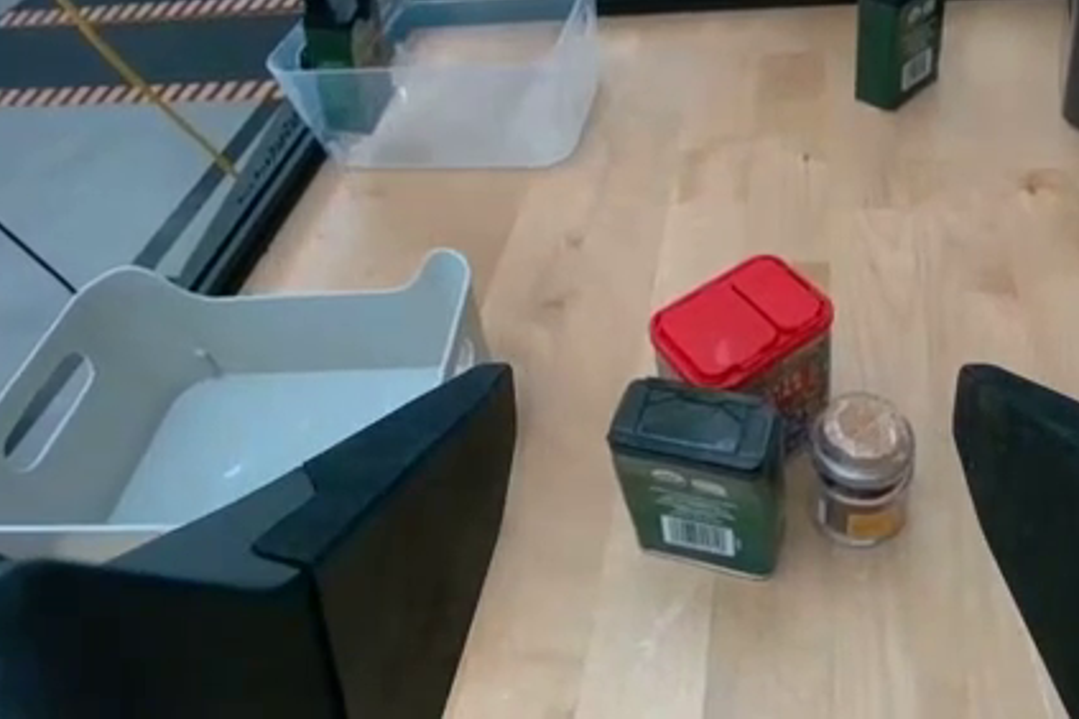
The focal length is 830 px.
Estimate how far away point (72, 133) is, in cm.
233.4
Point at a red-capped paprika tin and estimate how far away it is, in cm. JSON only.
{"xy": [743, 335], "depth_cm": 31.6}
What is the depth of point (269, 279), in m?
0.497
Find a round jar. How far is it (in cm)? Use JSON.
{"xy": [863, 447], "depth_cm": 30.0}
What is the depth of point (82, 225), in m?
2.022
